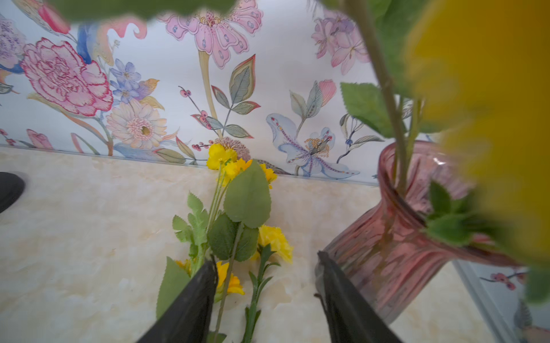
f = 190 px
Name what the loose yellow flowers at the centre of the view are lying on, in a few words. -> A pale tabletop
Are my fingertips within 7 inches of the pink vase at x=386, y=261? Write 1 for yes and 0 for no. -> 1
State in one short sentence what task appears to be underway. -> The gripper seems to be arranging flowers in a vase.
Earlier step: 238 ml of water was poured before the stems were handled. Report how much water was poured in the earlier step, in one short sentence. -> 238 ml of water was poured.
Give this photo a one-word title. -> Flowers
